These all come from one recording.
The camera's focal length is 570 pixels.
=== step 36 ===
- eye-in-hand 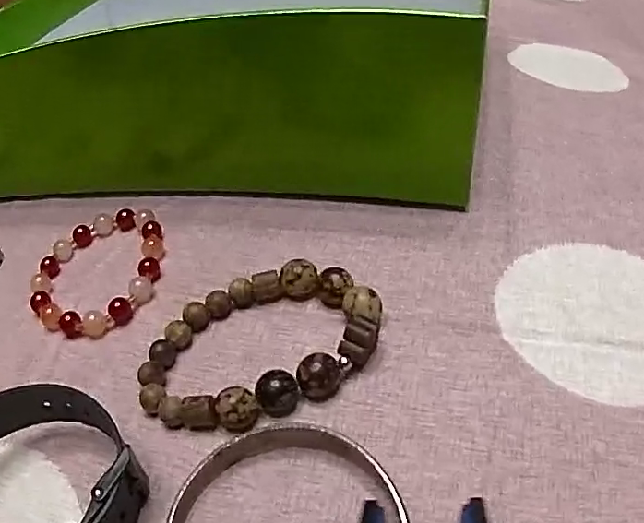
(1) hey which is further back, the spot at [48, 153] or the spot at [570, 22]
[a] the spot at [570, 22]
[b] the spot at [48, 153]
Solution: [a] the spot at [570, 22]
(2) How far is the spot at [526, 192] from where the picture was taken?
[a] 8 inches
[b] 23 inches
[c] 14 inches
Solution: [a] 8 inches
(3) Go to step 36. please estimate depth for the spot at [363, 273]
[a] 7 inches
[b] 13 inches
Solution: [a] 7 inches
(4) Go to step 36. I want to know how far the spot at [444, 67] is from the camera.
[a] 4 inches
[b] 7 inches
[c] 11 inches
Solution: [b] 7 inches
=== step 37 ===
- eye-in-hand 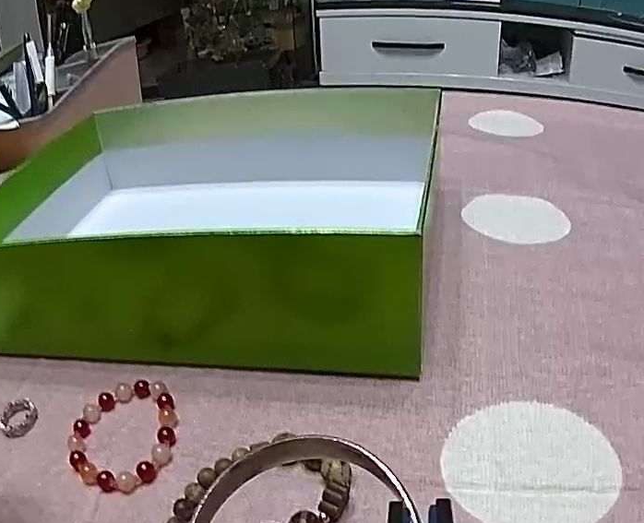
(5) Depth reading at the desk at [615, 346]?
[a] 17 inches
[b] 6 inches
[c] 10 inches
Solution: [c] 10 inches
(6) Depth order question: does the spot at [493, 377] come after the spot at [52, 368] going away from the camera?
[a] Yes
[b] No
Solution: [b] No
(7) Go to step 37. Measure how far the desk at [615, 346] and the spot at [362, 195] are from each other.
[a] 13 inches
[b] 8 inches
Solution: [b] 8 inches
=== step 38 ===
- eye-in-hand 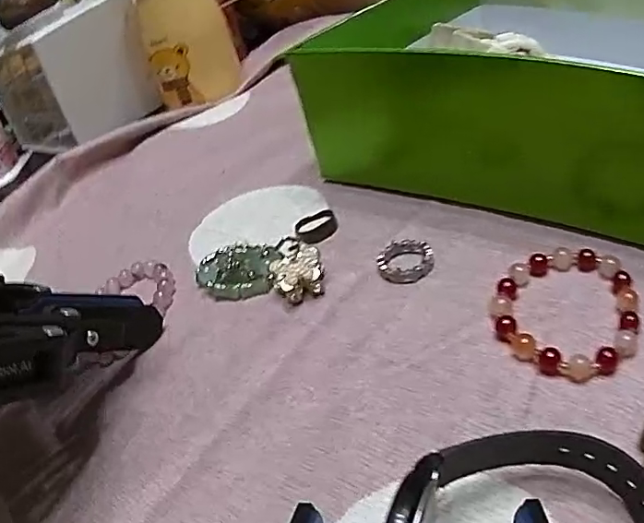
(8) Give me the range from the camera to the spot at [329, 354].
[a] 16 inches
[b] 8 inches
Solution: [b] 8 inches
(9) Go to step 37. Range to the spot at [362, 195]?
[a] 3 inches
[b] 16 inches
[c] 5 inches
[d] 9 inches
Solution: [b] 16 inches
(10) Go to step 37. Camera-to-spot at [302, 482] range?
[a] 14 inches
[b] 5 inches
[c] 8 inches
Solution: [c] 8 inches
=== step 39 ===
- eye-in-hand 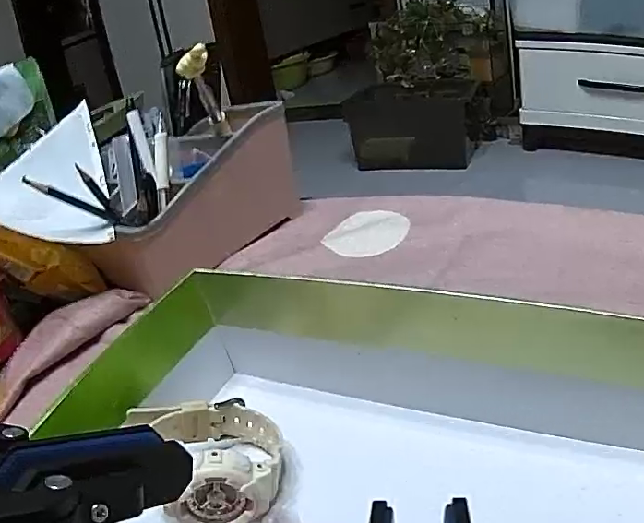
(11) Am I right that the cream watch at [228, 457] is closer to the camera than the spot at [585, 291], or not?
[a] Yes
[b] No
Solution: [a] Yes
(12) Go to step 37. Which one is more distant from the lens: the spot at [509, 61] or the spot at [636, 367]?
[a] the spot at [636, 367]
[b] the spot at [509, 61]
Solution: [b] the spot at [509, 61]
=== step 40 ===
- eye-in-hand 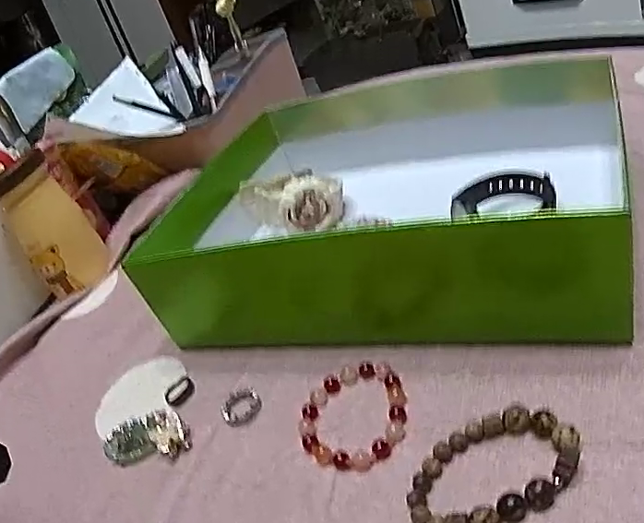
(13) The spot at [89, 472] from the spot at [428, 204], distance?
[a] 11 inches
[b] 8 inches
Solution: [a] 11 inches
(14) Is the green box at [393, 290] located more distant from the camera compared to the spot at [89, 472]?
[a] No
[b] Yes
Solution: [a] No
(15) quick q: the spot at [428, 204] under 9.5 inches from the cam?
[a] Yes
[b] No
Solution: [b] No
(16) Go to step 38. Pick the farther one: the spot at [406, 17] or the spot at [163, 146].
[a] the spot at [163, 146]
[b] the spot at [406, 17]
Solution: [a] the spot at [163, 146]
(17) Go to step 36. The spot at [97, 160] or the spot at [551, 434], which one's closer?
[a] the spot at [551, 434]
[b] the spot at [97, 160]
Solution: [a] the spot at [551, 434]
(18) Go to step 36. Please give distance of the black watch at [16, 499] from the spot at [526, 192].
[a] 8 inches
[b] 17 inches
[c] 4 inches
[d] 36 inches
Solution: [a] 8 inches
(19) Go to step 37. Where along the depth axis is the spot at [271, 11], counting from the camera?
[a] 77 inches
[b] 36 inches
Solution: [a] 77 inches
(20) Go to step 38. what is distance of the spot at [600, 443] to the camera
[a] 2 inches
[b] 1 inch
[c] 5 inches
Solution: [c] 5 inches
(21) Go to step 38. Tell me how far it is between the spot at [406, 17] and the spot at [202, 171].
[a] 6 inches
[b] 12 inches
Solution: [a] 6 inches
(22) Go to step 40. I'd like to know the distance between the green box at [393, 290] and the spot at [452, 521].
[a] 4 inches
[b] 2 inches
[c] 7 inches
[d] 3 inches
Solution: [a] 4 inches
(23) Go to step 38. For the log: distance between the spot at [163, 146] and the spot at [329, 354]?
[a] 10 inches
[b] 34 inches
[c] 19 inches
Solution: [a] 10 inches
